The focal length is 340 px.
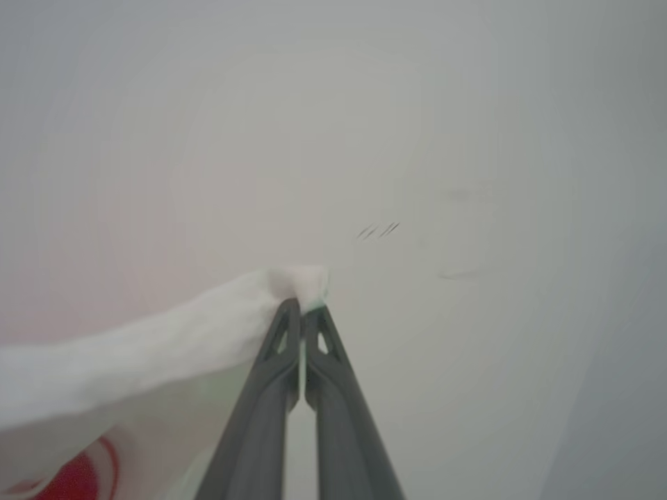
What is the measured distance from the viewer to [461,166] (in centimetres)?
34.6

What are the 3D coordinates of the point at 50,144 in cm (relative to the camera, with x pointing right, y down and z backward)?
(-26.3, -9.8, -29.2)

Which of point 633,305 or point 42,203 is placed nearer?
point 42,203

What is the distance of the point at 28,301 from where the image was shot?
0.282 metres

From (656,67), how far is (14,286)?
680mm

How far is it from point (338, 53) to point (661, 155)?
0.356 m

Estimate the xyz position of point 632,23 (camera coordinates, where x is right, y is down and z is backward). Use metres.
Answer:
(0.315, -0.238, -0.372)

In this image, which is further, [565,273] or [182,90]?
[565,273]

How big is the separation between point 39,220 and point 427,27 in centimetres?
41.0

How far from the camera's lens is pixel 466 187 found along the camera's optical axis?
34.7cm

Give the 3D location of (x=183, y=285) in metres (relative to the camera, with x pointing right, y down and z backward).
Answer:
(-0.140, 0.033, -0.310)

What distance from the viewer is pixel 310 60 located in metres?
0.325

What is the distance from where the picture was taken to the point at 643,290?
0.375 m

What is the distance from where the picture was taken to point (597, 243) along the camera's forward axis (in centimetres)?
36.9

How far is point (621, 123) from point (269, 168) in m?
0.363

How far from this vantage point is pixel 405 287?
0.338m

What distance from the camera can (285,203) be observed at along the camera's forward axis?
32.3cm

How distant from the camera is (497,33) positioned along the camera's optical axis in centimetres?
35.1

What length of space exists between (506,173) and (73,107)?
0.419 m

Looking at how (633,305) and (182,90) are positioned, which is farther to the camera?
(633,305)

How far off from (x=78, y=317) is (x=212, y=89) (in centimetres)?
24.2
